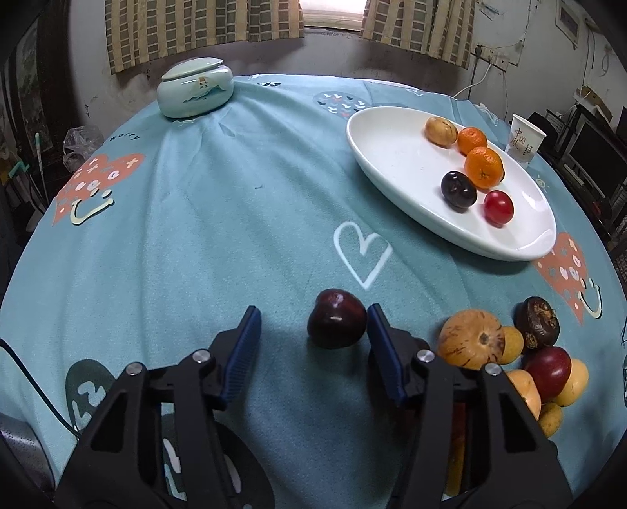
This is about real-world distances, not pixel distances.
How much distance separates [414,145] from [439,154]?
35mm

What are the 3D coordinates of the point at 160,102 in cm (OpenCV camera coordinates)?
(-25.1, -23.8, 28.1)

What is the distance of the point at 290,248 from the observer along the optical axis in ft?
0.521

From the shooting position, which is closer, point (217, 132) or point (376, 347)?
point (376, 347)

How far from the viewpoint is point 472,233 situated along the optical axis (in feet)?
0.428

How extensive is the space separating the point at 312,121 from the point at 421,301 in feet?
0.829

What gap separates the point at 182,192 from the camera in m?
0.187

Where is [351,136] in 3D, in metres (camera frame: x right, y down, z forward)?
(0.034, -0.099, 0.194)

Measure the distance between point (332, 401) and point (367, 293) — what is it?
0.218ft

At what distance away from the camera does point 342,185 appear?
0.199 metres

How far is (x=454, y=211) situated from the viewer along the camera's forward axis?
0.187m

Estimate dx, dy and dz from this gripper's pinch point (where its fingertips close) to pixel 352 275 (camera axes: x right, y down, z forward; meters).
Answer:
(0.025, -0.018, 0.019)

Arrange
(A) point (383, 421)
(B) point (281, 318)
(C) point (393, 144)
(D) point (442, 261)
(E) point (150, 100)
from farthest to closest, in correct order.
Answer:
(E) point (150, 100) → (C) point (393, 144) → (D) point (442, 261) → (B) point (281, 318) → (A) point (383, 421)

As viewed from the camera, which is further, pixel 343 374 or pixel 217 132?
pixel 217 132

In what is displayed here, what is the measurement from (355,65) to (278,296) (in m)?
1.026

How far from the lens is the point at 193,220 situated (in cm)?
16.8

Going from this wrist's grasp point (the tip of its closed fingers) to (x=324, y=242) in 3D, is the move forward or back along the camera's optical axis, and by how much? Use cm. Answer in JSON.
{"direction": "forward", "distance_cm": 3.3}

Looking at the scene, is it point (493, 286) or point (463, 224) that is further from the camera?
point (463, 224)

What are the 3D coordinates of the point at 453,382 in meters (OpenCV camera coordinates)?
(0.046, 0.044, 0.060)

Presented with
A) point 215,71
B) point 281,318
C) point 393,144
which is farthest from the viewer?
point 215,71

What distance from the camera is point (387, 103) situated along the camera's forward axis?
0.351 m

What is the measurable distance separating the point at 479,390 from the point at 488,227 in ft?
0.565

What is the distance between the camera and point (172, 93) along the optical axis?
0.871ft

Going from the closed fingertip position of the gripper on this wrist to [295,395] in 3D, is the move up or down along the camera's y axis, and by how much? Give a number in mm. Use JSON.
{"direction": "down", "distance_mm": 39}

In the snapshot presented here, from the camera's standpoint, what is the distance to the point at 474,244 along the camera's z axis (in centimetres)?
13.3

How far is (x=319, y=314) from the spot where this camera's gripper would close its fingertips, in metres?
0.020

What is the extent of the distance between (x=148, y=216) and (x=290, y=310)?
0.474ft
